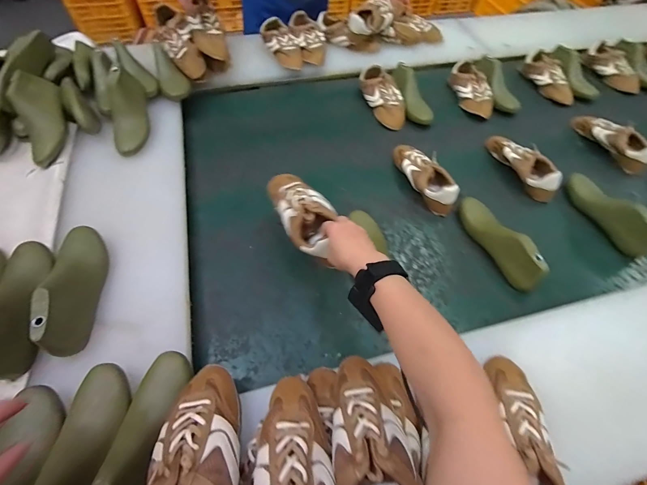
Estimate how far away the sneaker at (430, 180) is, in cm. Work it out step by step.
Opposite edges: (400, 144), (451, 210)
True size across the view: about 20.2 cm
Size in pixels = sqrt((451 - 400)^2 + (210 - 144)^2) = 83 px
Focal length: about 310 px
Depth = focal length * true size / size in pixels = 310 * 20.2 / 83 = 75.4 cm
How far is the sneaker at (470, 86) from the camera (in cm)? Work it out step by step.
Opposite edges: (458, 61), (486, 119)
True size across the view: about 19.6 cm
Size in pixels = sqrt((486 - 458)^2 + (119 - 61)^2) = 64 px
Depth = focal length * true size / size in pixels = 310 * 19.6 / 64 = 94.9 cm
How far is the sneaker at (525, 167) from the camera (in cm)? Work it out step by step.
Opposite edges: (492, 136), (551, 199)
True size across the view: about 21.9 cm
Size in pixels = sqrt((551 - 492)^2 + (199 - 136)^2) = 86 px
Depth = focal length * true size / size in pixels = 310 * 21.9 / 86 = 78.9 cm
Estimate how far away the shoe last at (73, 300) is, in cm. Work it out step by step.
Opposite edges: (85, 226), (50, 354)
True size across the view: about 21.7 cm
Size in pixels = sqrt((85 - 50)^2 + (354 - 226)^2) = 133 px
Depth = focal length * true size / size in pixels = 310 * 21.7 / 133 = 50.6 cm
